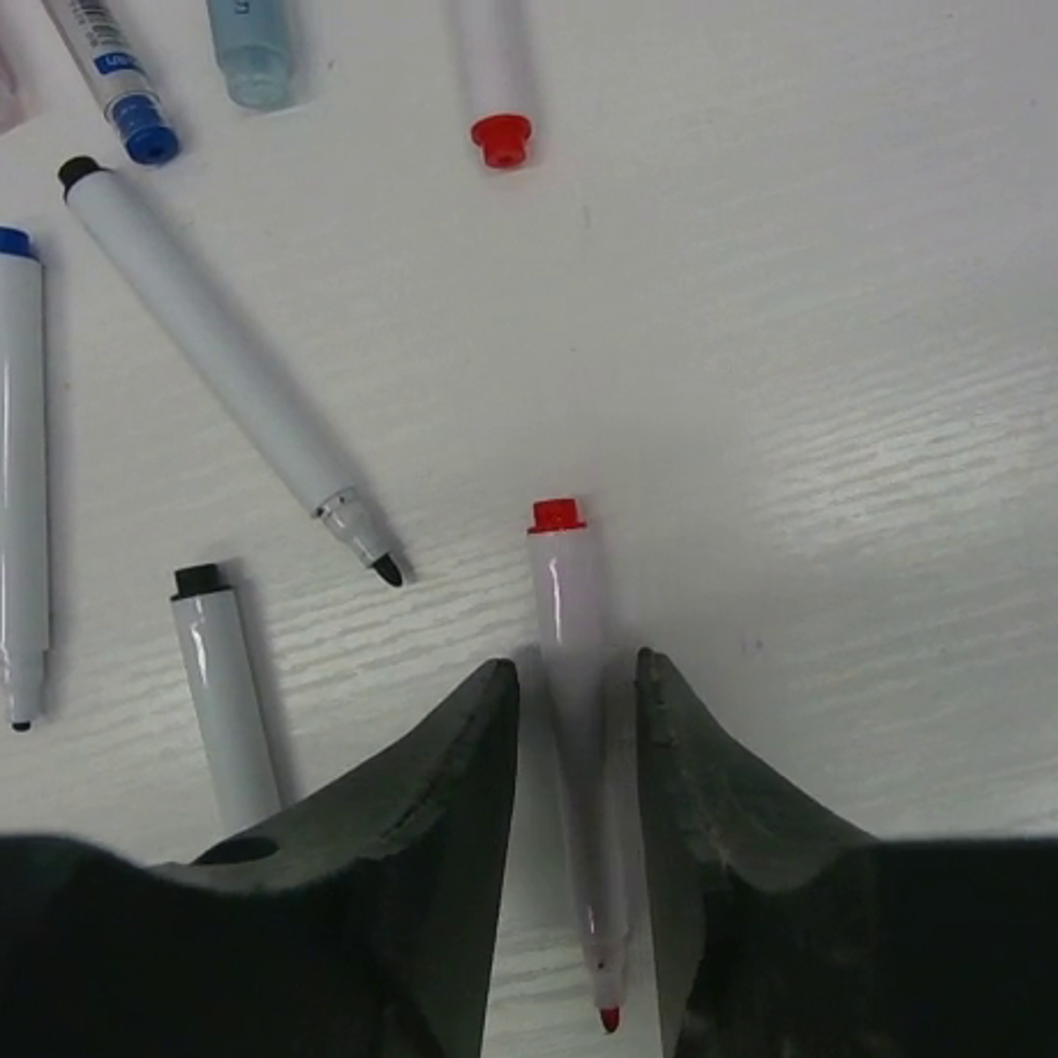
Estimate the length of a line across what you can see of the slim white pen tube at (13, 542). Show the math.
Physical size ~ 8.5 cm
Edges: (6, 227), (18, 728)
Size in pixels = sqrt((18 - 6)**2 + (728 - 227)**2) = 501 px
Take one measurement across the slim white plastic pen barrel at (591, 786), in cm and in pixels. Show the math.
Physical size ~ 8.6 cm
Edges: (557, 502), (619, 1013)
Size in pixels = sqrt((619 - 557)**2 + (1013 - 502)**2) = 515 px
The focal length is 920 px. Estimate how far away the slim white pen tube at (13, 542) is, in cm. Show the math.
Distance = focal length * physical size / size in pixels = 920 * 8.5 / 501 = 15.6 cm
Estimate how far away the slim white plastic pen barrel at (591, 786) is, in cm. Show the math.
Distance = focal length * physical size / size in pixels = 920 * 8.6 / 515 = 15.4 cm
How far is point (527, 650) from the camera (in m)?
0.153
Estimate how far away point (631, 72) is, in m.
0.148
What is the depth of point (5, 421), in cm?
15.3
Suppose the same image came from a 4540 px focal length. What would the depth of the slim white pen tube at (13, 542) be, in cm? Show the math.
Distance = focal length * physical size / size in pixels = 4540 * 8.5 / 501 = 77.0 cm
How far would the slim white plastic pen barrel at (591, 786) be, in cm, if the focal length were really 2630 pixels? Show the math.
Distance = focal length * physical size / size in pixels = 2630 * 8.6 / 515 = 43.9 cm
